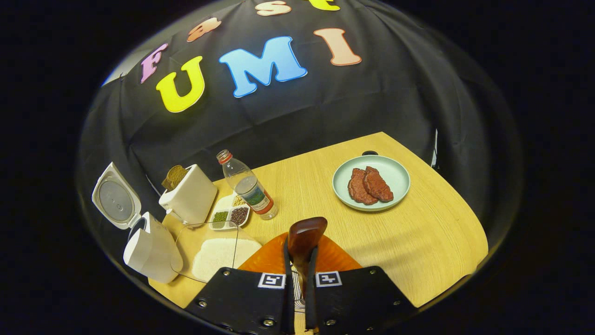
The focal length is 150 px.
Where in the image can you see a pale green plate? [395, 174]
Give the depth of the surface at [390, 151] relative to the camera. The surface at [390, 151] sits about 16.9 inches away.
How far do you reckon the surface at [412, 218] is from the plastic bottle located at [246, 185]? That's roughly 14.6 inches.
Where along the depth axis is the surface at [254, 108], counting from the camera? I'd estimate 22.7 inches.
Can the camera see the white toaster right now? Yes
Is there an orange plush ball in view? No
